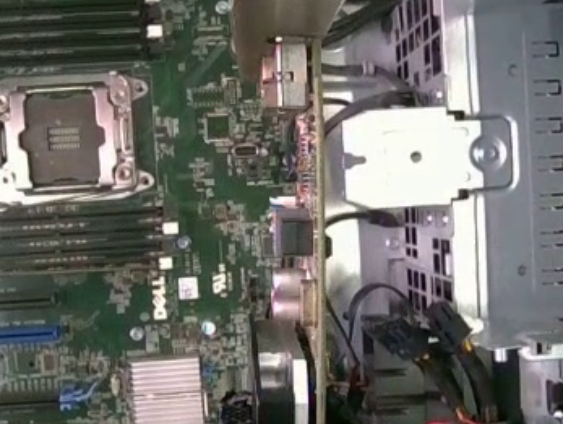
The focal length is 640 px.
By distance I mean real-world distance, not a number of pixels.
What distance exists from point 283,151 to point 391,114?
94mm

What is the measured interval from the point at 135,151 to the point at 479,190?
0.198 meters

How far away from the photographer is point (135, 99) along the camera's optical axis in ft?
1.259

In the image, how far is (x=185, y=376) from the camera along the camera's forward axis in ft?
1.253

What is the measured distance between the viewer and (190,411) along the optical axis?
1.255ft

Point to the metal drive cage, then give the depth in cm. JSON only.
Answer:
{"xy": [532, 145], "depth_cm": 32.4}

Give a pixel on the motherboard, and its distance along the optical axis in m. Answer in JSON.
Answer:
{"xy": [177, 160], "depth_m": 0.387}

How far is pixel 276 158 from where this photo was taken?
393 millimetres

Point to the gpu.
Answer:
(305,257)

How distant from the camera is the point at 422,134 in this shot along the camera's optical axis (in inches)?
12.53

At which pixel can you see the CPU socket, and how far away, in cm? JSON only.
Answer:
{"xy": [64, 134], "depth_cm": 37.8}

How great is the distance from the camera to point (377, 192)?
317 mm

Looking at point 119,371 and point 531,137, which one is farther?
point 119,371

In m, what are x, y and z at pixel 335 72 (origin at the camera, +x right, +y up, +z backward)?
(0.033, 0.088, -0.408)

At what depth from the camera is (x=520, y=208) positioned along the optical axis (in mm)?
324

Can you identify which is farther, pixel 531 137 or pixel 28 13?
pixel 28 13

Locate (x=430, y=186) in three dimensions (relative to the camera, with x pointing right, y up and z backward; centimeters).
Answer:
(7.3, 1.3, -31.9)

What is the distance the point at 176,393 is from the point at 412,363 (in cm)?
14.6

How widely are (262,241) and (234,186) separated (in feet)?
0.124

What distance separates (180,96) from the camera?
1.270 feet

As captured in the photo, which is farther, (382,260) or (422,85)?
(382,260)
